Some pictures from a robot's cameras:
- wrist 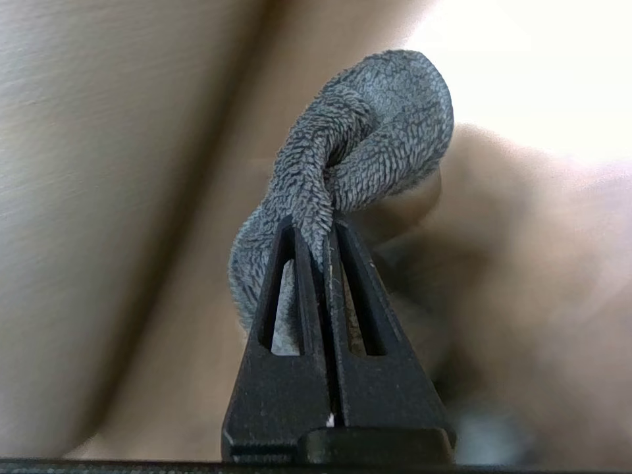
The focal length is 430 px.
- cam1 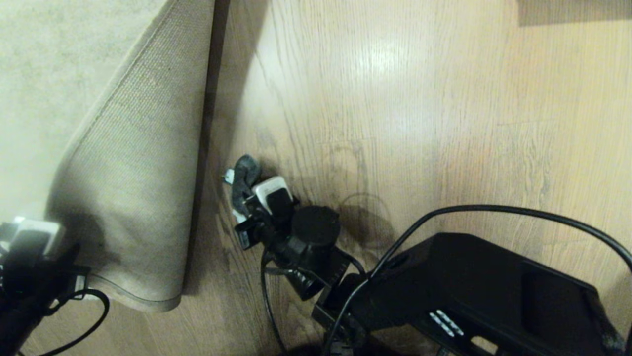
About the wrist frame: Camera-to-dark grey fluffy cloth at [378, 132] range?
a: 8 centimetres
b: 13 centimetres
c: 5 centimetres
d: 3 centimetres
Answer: b: 13 centimetres
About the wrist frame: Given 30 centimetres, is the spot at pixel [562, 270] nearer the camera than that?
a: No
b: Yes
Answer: b: Yes
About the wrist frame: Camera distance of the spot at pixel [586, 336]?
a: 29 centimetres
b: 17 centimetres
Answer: b: 17 centimetres
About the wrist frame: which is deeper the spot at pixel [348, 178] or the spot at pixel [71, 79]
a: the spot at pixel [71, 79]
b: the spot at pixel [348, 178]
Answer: a: the spot at pixel [71, 79]
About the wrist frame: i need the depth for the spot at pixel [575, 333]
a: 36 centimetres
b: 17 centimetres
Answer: b: 17 centimetres
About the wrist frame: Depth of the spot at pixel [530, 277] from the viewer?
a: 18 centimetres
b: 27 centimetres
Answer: a: 18 centimetres
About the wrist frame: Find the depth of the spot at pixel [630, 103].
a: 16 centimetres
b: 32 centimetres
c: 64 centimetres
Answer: a: 16 centimetres
